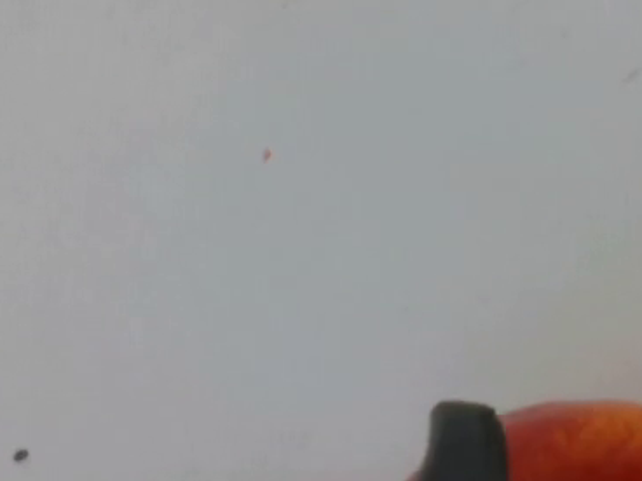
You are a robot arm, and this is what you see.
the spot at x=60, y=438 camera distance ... 235 mm
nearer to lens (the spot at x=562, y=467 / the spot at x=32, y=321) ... The spot at x=562, y=467
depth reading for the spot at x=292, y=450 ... 225 mm
